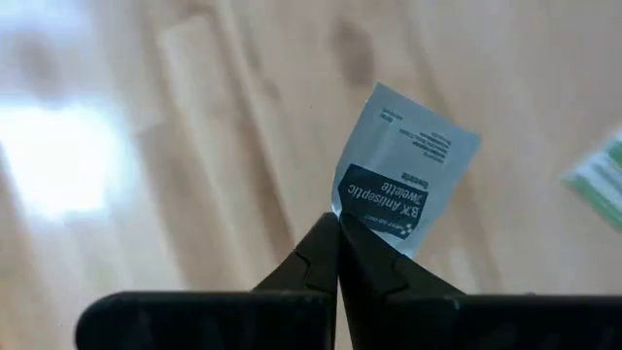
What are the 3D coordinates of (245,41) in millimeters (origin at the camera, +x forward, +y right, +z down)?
(176, -38, -76)

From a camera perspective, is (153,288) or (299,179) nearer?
(299,179)

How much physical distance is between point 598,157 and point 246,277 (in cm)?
19.0

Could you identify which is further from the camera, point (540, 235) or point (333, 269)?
point (540, 235)

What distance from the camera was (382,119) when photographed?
105 mm

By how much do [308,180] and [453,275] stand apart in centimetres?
9.0

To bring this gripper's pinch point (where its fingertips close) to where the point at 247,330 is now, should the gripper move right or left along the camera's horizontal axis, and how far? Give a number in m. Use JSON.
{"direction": "left", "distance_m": 0.017}

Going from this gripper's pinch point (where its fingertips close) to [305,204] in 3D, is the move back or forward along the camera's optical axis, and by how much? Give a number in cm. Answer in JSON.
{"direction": "forward", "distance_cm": 6.9}

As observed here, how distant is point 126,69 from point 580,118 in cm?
25.0

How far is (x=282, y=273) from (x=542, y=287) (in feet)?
0.485

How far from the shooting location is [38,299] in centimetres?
25.4

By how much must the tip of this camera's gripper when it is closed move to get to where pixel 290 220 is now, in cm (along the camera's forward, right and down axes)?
(7.3, -2.3, 0.6)

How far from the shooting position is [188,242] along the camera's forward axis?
0.204 m

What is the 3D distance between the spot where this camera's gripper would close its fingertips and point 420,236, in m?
0.030

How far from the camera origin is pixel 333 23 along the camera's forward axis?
0.161m

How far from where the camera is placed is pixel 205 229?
7.85 inches

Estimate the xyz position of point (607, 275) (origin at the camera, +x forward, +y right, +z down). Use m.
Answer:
(0.141, 0.134, 0.044)

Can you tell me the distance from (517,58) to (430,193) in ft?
0.269

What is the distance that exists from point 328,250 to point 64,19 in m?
0.250

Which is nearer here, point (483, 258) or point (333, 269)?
point (333, 269)

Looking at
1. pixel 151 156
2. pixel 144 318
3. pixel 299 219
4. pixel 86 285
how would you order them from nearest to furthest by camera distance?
pixel 144 318, pixel 299 219, pixel 151 156, pixel 86 285

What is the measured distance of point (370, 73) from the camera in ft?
0.521

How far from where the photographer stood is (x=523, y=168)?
14.5 centimetres

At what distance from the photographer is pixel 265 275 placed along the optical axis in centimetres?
19.1

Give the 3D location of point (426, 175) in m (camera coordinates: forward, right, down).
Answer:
(0.112, 0.040, -0.001)

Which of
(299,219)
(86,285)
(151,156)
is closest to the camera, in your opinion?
(299,219)

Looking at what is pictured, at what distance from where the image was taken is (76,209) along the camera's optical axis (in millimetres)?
229
